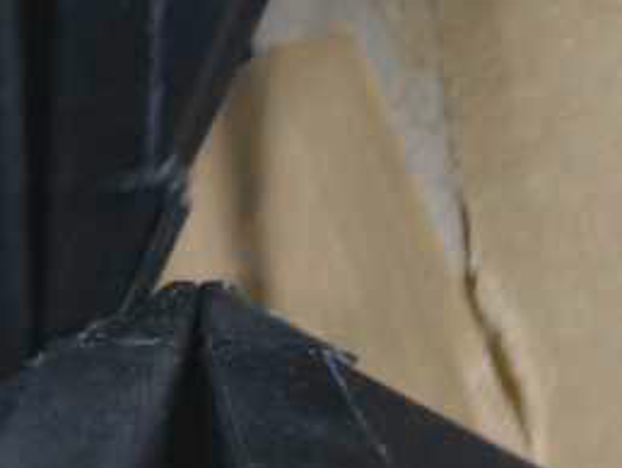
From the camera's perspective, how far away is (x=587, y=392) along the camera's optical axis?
145mm

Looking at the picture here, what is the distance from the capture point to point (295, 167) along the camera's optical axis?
161 mm

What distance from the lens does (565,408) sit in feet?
0.476

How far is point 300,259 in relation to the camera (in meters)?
0.155

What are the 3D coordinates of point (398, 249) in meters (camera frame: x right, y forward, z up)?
(0.009, 0.155, -0.001)

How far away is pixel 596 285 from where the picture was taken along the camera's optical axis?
151mm

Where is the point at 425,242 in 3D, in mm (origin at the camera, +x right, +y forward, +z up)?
(11, 156, -1)

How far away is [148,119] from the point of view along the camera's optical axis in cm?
11.6

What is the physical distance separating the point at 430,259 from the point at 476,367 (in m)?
0.013

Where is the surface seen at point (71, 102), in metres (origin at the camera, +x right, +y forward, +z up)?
(-0.018, 0.116, 0.010)

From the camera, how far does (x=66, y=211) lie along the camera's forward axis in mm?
119

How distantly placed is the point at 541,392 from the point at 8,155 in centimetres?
5.7

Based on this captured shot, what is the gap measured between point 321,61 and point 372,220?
2.1cm

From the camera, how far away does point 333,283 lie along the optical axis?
0.502ft

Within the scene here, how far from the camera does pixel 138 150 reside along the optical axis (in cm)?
11.7

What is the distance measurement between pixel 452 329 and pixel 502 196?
0.052 feet
